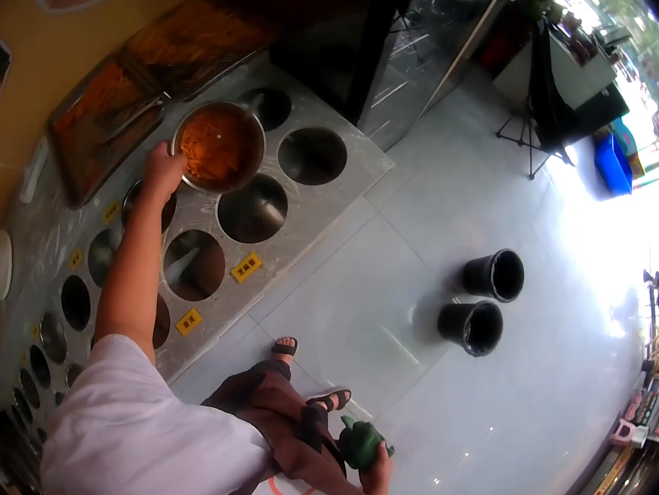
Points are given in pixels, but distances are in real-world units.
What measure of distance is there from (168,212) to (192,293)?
229mm

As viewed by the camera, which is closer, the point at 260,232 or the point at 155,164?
the point at 155,164

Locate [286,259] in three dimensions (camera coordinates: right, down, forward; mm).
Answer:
(-83, 23, 515)

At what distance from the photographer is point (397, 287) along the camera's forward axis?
1288 millimetres

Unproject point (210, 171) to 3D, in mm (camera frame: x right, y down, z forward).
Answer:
(-224, -145, 462)

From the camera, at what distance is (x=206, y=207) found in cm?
51.0

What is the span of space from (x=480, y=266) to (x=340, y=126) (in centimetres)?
103.2

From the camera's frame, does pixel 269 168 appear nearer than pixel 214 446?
No

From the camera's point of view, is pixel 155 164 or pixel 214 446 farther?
pixel 155 164

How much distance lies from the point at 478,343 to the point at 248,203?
1.114 meters

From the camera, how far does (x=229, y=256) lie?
0.505 m

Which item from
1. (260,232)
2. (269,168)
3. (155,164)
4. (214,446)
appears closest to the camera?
(214,446)

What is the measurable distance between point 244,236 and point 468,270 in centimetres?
112.2

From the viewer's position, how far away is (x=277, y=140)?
55.4cm

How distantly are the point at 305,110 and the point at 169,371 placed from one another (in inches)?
25.45

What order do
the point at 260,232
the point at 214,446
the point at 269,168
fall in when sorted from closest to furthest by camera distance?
the point at 214,446 < the point at 269,168 < the point at 260,232

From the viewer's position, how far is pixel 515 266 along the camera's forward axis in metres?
1.097

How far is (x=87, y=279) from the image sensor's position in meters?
0.436

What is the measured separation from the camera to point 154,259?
0.311 meters

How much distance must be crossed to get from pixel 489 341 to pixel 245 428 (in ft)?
3.971

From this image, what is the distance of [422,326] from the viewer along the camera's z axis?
129.5 cm

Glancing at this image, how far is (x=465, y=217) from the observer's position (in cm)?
137.4

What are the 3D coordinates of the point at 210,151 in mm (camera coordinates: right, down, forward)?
(-218, -179, 444)
